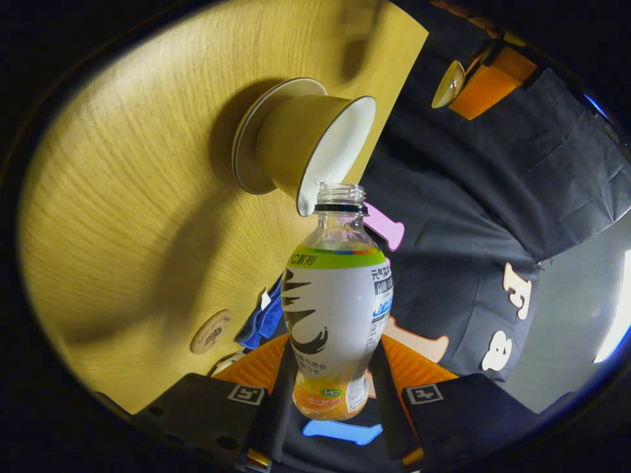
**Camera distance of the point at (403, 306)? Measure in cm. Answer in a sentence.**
Its depth is about 61.9 centimetres.

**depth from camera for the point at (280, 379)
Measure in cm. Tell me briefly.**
7.2 centimetres or so.

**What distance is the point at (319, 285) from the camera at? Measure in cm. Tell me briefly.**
Close to 7.8 centimetres.

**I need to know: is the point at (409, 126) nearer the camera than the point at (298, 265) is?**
no

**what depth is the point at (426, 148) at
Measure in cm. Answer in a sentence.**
That's 74.0 centimetres.

